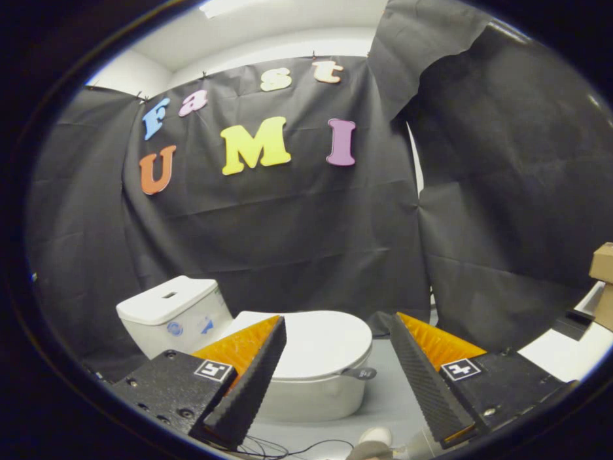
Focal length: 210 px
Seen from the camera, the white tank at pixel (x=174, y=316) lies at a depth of 42.5 centimeters.
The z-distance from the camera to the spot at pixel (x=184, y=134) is 108.9 centimeters.
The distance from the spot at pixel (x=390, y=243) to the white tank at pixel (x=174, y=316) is 101.2 centimeters.
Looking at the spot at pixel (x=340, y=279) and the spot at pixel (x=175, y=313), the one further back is the spot at pixel (x=340, y=279).
